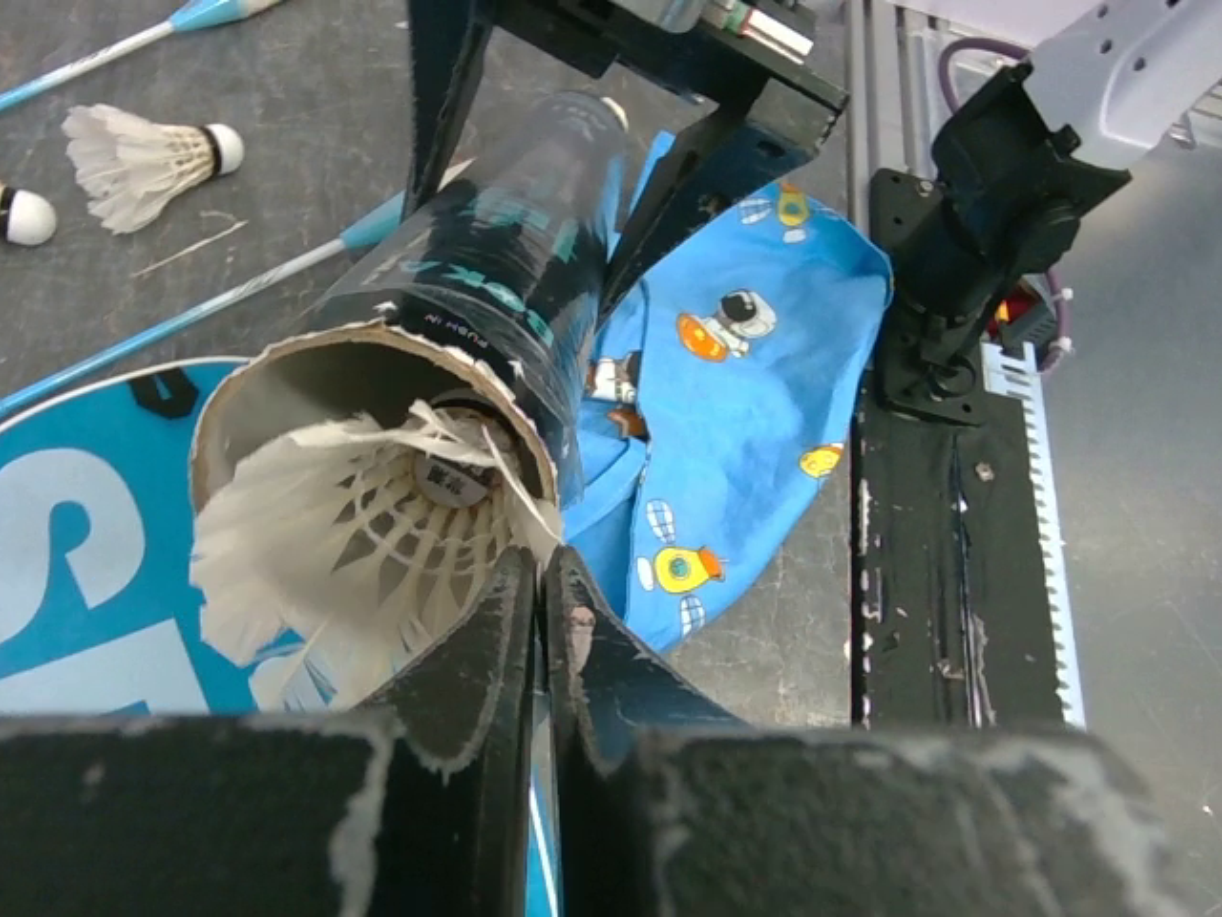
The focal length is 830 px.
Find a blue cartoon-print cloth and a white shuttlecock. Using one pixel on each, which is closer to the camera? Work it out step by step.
Blue cartoon-print cloth: at (737, 339), depth ≈ 48.4 cm
White shuttlecock: at (142, 161), depth ≈ 40.9 cm
Comparison: 40.9 < 48.4
Closer to the camera: white shuttlecock
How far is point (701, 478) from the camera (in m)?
0.420
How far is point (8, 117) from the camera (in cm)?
46.2
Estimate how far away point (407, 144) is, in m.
0.514
